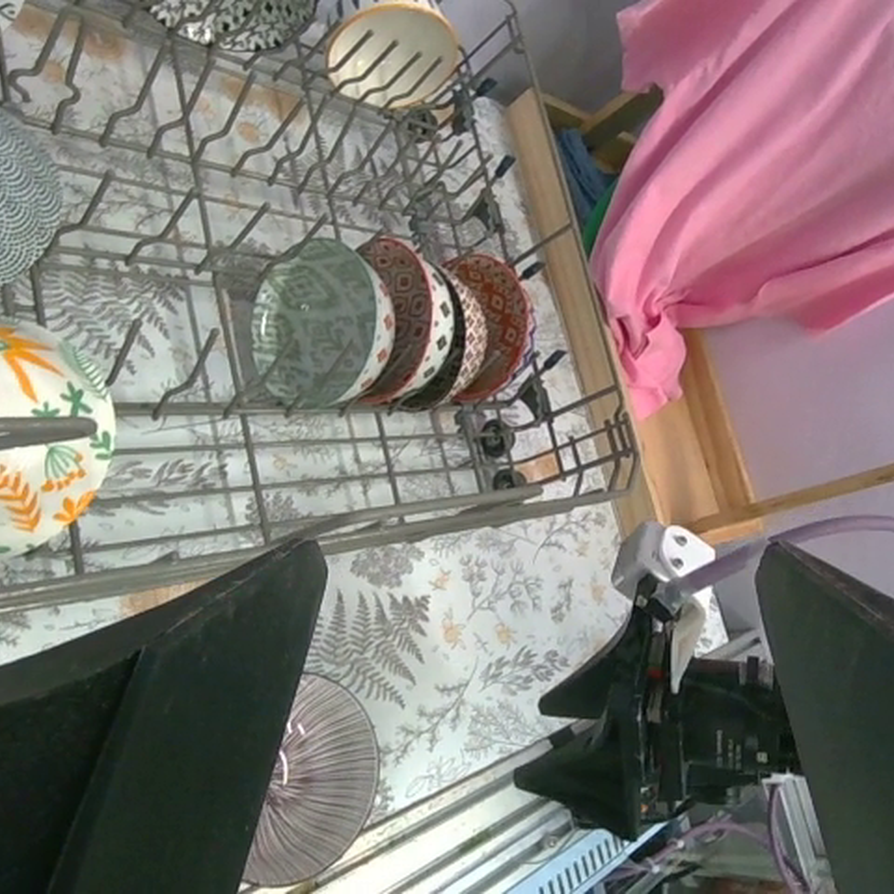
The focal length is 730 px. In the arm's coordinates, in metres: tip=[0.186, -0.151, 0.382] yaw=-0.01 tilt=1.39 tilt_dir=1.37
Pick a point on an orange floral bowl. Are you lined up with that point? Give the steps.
Orange floral bowl: at (19, 494)
Spot straight below the gripper: (48, 697)
Gap right in the image ≈ -0.055 m
Gap up in the image ≈ 0.071 m
Image right, in the arm's axes = (cos(yaw), sin(yaw)) = (cos(-0.01), sin(-0.01)) = (1.000, -0.010)
Image up, in the arm's axes = (-sin(yaw), cos(yaw)) = (0.010, 1.000)
Move = gap right * image right + gap up * image up = -0.055 * (1.000, -0.010) + 0.071 * (0.010, 1.000) = (-0.054, 0.072) m
New position = tip + move = (0.186, -0.151) + (-0.054, 0.072) = (0.132, -0.079) m
Length of the move = sqrt((-0.054)^2 + 0.072^2) = 0.090 m
Lined up (within 0.02 m)? 0.090 >= 0.02, so no
